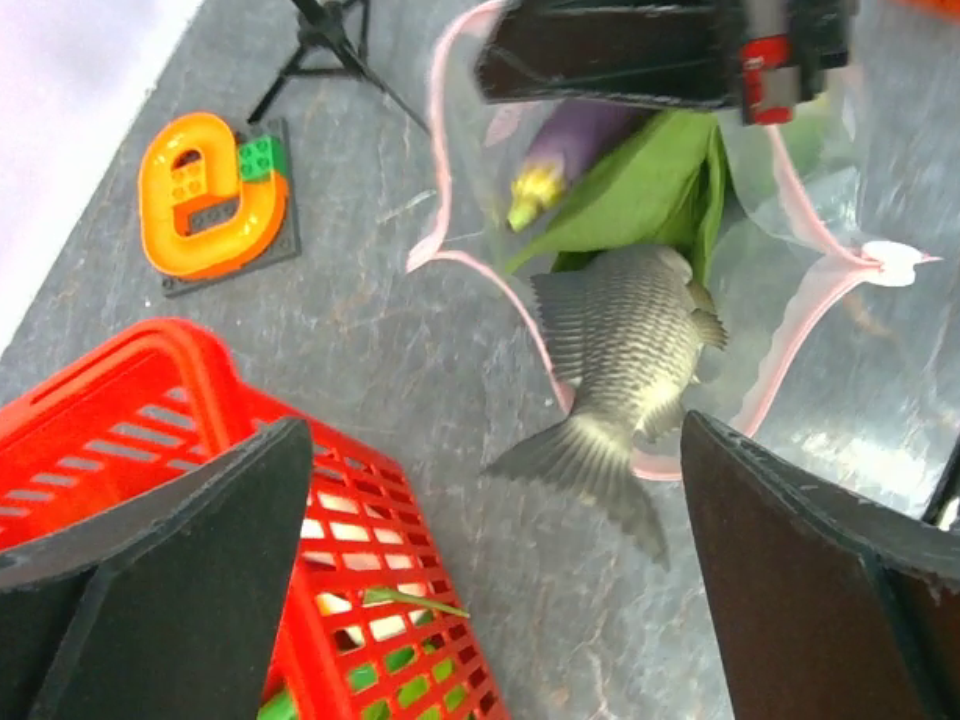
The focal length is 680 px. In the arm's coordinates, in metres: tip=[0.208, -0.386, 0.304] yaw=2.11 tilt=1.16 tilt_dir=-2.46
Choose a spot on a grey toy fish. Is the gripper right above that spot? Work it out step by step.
Grey toy fish: pixel (632, 368)
Going straight down, the gripper lands at: (645, 488)
Offset right in the image ≈ 0.023 m
Offset up in the image ≈ 0.027 m
Image right, in the arm's axes = (cos(yaw), sin(yaw)) = (cos(2.11), sin(2.11)) = (-0.513, 0.858)
Image up, in the arm's axes = (-sin(yaw), cos(yaw)) = (-0.858, -0.513)
Move = offset right * image right + offset up * image up = 0.023 * (-0.513, 0.858) + 0.027 * (-0.858, -0.513) = (-0.035, 0.006) m
Target = tip + move = (0.208, -0.386) + (-0.035, 0.006) = (0.173, -0.380) m
Length of the move = sqrt((-0.035)^2 + 0.006^2) = 0.036 m
Lined up (within 0.02 m)? 0.036 >= 0.02, so no
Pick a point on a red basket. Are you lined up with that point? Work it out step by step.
Red basket: pixel (85, 450)
Going straight down, the gripper lands at: (645, 488)
Offset right in the image ≈ -0.219 m
Offset up in the image ≈ 0.011 m
Image right, in the arm's axes = (cos(yaw), sin(yaw)) = (cos(2.11), sin(2.11)) = (-0.513, 0.858)
Image up, in the arm's axes = (-sin(yaw), cos(yaw)) = (-0.858, -0.513)
Move = offset right * image right + offset up * image up = -0.219 * (-0.513, 0.858) + 0.011 * (-0.858, -0.513) = (0.103, -0.194) m
Target = tip + move = (0.208, -0.386) + (0.103, -0.194) = (0.311, -0.580) m
Length of the move = sqrt(0.103^2 + (-0.194)^2) = 0.220 m
Lined up (within 0.02 m)? 0.220 >= 0.02, so no
